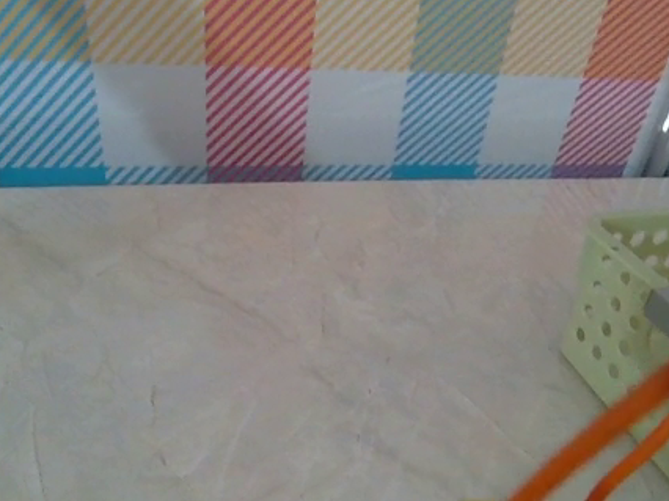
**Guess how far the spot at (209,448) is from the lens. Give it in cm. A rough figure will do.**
Estimated at 27 cm.

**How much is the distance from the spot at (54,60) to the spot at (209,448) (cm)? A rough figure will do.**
Approximately 35 cm.

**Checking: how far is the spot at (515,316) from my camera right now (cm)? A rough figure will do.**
I'd estimate 38 cm.

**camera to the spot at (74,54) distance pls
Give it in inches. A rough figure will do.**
Estimated at 19 in.

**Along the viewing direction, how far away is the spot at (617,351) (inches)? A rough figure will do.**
Roughly 12 in from the viewpoint.

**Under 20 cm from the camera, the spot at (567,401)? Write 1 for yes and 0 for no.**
0

